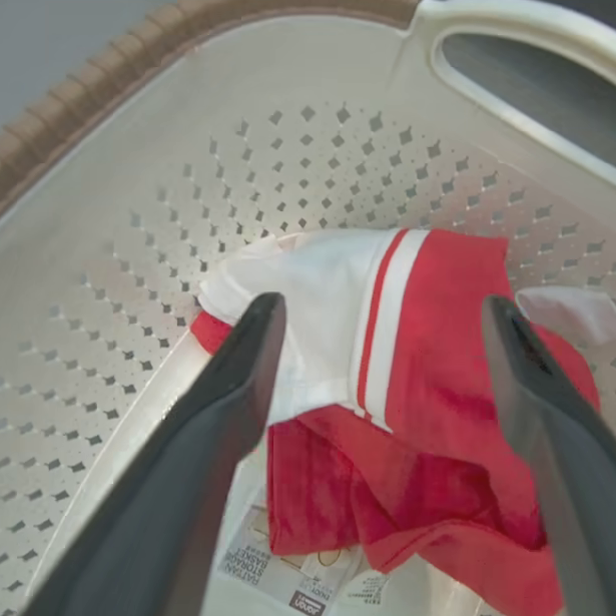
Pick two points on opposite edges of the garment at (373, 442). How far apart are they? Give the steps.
Real size ≈ 13.9 cm
Opposite edges: (341, 231), (392, 568)
Apparent size = √((392 - 341)² + (568 - 231)²) = 341 px
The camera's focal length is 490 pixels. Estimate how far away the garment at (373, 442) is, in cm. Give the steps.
Distance from the camera = focal length · real size / apparent size = 490 · 13.9 / 341 = 20.0 cm
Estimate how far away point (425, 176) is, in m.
0.20
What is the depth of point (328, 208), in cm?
23.3
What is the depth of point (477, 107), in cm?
16.8
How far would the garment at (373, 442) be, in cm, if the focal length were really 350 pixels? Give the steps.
Distance from the camera = focal length · real size / apparent size = 350 · 13.9 / 341 = 14.3 cm
